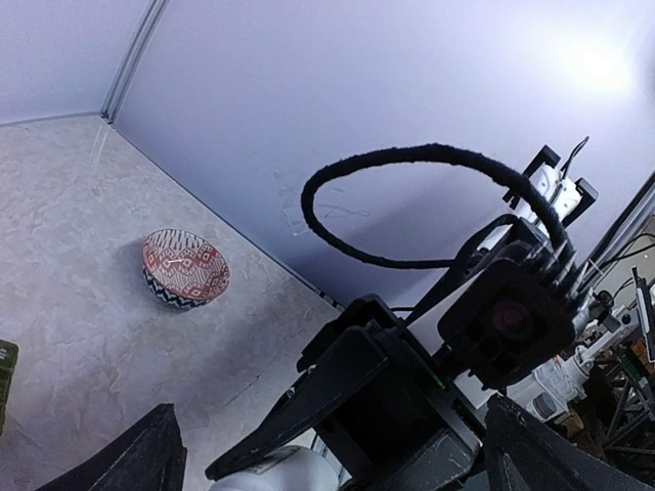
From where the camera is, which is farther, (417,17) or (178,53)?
(178,53)

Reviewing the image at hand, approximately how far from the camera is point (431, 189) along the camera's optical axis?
0.618 meters

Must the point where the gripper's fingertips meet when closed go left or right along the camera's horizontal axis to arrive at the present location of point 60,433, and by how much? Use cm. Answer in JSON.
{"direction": "left", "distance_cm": 23.4}

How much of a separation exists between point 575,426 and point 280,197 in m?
3.296

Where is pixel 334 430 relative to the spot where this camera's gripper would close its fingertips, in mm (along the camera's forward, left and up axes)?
(63, -1, -37)

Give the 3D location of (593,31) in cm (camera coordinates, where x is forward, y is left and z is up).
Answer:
(43.8, -46.7, 38.0)

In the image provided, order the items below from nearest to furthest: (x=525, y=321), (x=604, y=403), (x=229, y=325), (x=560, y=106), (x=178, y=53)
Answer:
(x=525, y=321) < (x=229, y=325) < (x=560, y=106) < (x=178, y=53) < (x=604, y=403)

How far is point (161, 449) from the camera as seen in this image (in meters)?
0.080

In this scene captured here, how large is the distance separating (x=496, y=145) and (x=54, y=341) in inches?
26.96

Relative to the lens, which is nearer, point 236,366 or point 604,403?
point 236,366

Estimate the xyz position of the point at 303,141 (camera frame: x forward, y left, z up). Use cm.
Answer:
(64.7, 4.7, 19.2)

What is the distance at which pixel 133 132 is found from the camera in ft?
2.400

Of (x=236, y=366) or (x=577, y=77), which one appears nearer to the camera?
(x=236, y=366)

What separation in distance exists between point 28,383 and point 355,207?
1.878 feet

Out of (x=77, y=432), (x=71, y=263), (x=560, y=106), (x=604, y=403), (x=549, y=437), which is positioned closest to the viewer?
(x=549, y=437)

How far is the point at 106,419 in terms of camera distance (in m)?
0.264

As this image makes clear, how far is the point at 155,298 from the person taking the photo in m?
0.414

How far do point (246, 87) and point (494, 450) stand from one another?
2.278ft

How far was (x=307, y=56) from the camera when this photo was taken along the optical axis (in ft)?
1.947

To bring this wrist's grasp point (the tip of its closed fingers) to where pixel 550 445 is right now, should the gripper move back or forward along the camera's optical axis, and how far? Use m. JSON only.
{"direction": "back", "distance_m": 0.032}

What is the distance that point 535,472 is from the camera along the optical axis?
0.063 meters

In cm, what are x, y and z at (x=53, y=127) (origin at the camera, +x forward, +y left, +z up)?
(52.1, 52.1, 22.4)

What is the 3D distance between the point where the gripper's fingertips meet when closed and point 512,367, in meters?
0.059

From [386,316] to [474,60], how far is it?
0.548m

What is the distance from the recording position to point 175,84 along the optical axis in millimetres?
670

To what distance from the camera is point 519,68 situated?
0.506m

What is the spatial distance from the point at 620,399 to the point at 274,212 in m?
3.877
